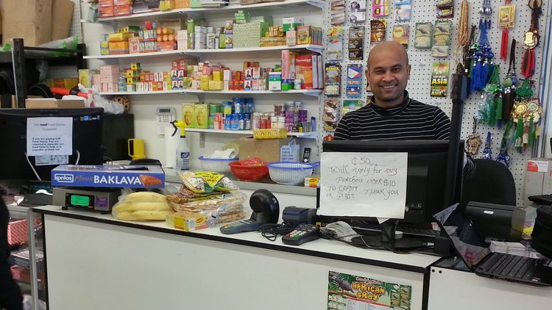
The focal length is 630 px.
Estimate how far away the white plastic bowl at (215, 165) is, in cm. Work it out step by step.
Edge pixels: (198, 157), (236, 159)
Real size ~ 27.0 cm
Size in pixels = sqrt((236 - 198)**2 + (159 - 157)**2) = 38 px
Depth = focal length * real size / size in pixels = 630 * 27.0 / 38 = 447.6 cm
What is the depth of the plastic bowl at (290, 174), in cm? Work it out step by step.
Edge pixels: (268, 170), (313, 172)
Real size ~ 27.6 cm
Size in pixels = sqrt((313 - 268)**2 + (172 - 170)**2) = 45 px
Depth = focal length * real size / size in pixels = 630 * 27.6 / 45 = 386.4 cm
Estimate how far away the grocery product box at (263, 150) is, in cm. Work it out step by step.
Edge pixels: (237, 141), (288, 141)
Real size ~ 35.7 cm
Size in pixels = 288 - 237 = 51 px
Depth = focal length * real size / size in pixels = 630 * 35.7 / 51 = 441.0 cm
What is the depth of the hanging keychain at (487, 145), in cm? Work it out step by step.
Edge pixels: (488, 131), (488, 159)
Real size ~ 16.8 cm
Size in pixels = 159 - 131 = 28 px
Depth = focal length * real size / size in pixels = 630 * 16.8 / 28 = 378.0 cm
